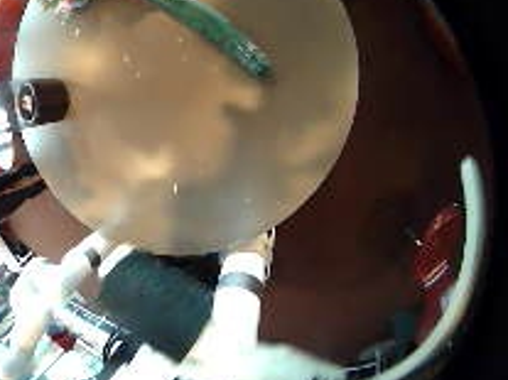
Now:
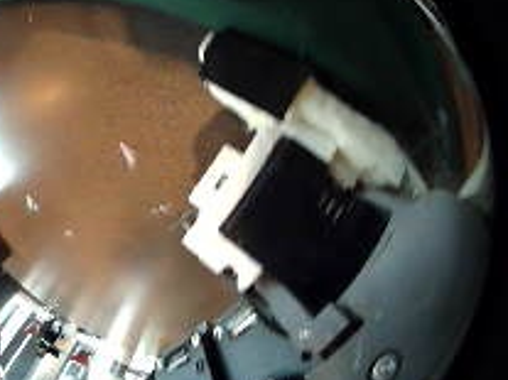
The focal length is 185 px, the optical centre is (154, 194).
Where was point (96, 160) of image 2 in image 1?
[170, 42]
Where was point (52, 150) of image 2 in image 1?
[155, 38]
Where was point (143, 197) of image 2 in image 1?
[180, 53]
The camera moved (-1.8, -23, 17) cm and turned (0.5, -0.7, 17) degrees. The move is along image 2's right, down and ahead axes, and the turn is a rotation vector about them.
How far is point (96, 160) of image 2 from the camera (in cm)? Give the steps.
Match in image 1: (170, 42)
Lens distortion: too large to triangulate
Estimated depth ~ 8.3 cm
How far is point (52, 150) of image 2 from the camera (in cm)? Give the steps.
Match in image 1: (155, 38)
Lens distortion: too large to triangulate
Estimated depth ~ 9.0 cm
